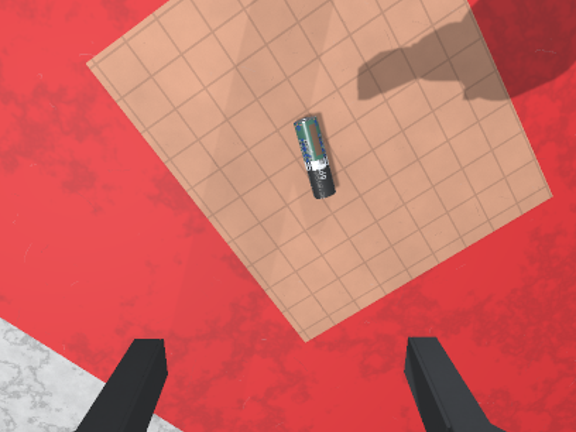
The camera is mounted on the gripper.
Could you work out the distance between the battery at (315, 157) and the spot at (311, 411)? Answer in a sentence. The Euclidean distance from the battery at (315, 157) to the spot at (311, 411) measures 30.1 cm.
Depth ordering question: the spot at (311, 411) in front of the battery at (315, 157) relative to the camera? No.
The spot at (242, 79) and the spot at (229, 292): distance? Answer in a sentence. The vector from the spot at (242, 79) to the spot at (229, 292) has a length of 20.6 cm.
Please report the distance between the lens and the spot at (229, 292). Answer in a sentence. The range from the camera to the spot at (229, 292) is 45.3 cm.
